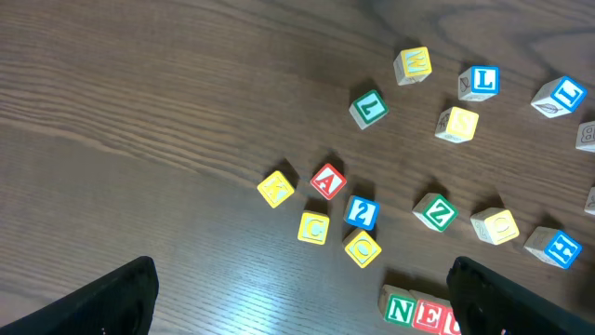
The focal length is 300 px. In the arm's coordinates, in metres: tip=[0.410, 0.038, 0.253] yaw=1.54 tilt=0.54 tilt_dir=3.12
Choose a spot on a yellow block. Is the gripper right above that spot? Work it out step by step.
Yellow block: pixel (314, 223)
Where the gripper would land: (299, 215)
Offset right in the picture ≈ 0.016 m
Offset up in the picture ≈ -0.007 m
Picture right, in the arm's axes = (cos(yaw), sin(yaw)) = (cos(1.54), sin(1.54)) = (0.031, 1.000)
Picture up, in the arm's axes = (-sin(yaw), cos(yaw)) = (-1.000, 0.031)
Move = offset right · picture right + offset up · picture up = 0.016 · (0.031, 1.000) + (-0.007) · (-1.000, 0.031) = (0.007, 0.016) m
Goal = tip + move = (0.410, 0.038) + (0.007, 0.016) = (0.417, 0.054) m
Distance to move = √(0.007² + 0.016²) = 0.017 m
Lined up (within 0.02 m)? 0.017 < 0.02, so yes
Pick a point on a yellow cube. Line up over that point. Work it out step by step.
Yellow cube: pixel (275, 189)
Where the gripper would land: (299, 215)
Offset right in the picture ≈ -0.026 m
Offset up in the picture ≈ 0.030 m
Picture right, in the arm's axes = (cos(yaw), sin(yaw)) = (cos(1.54), sin(1.54)) = (0.031, 1.000)
Picture up, in the arm's axes = (-sin(yaw), cos(yaw)) = (-1.000, 0.031)
Move = offset right · picture right + offset up · picture up = -0.026 · (0.031, 1.000) + 0.030 · (-1.000, 0.031) = (-0.031, -0.025) m
Goal = tip + move = (0.410, 0.038) + (-0.031, -0.025) = (0.379, 0.013) m
Distance to move = √((-0.031)² + (-0.025)²) = 0.040 m
Lined up before moving (within 0.02 m)? 0.040 ≥ 0.02, so no
